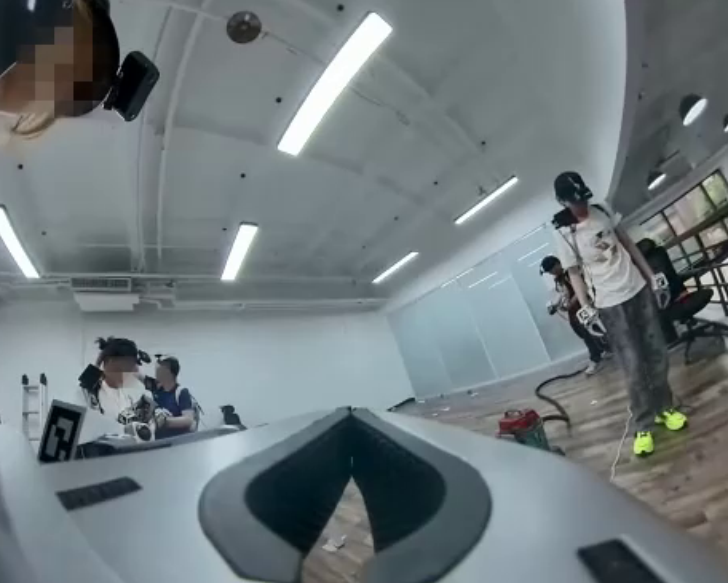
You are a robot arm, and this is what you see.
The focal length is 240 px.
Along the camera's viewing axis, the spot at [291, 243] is 4.57 m out.
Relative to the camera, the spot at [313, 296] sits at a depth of 5.54 m.
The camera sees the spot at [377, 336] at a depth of 6.34 m.
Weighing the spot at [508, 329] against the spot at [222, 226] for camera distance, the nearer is the spot at [222, 226].
